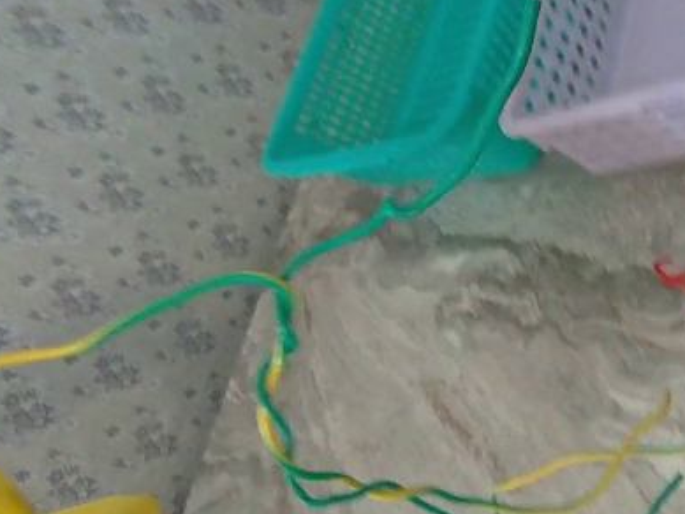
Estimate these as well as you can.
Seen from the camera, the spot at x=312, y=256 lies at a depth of 26.4 inches.
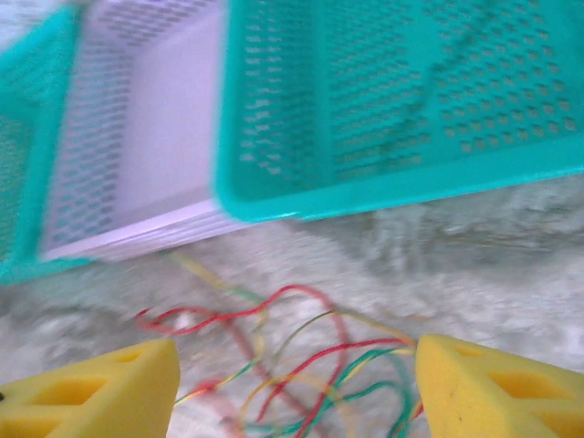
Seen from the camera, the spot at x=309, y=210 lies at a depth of 7.4 inches.
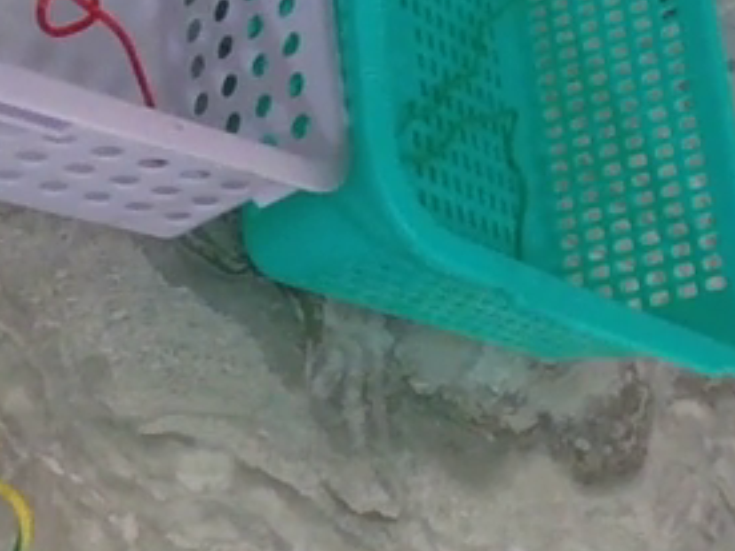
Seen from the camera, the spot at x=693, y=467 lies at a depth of 23.5 inches.
